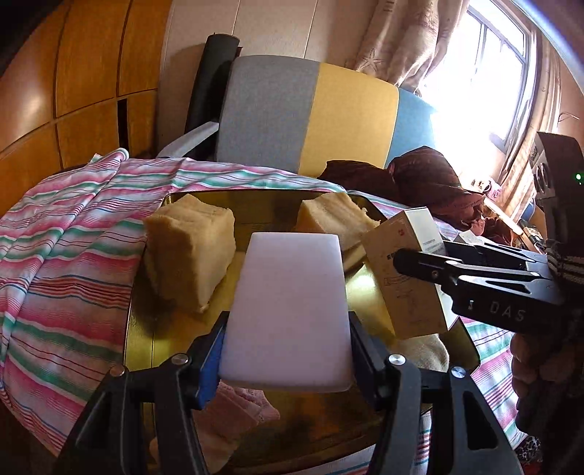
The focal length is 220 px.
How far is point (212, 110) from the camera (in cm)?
83.6
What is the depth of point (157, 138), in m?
1.07
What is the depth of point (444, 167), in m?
0.46
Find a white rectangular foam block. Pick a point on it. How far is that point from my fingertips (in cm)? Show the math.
Where the fingertips would meet: pixel (286, 313), depth ≈ 13.1 cm
White rectangular foam block: pixel (290, 311), depth ≈ 10.5 cm
Forward = object depth - fingertip depth = 10.5 - 13.1 = -2.6 cm
Right of the fingertips ≈ 0.2 cm
Down from the fingertips ≈ -0.8 cm
Straight-line distance = √(forward² + right² + down²) = √((-2.6)² + 0.2² + (-0.8)²) = 2.7 cm
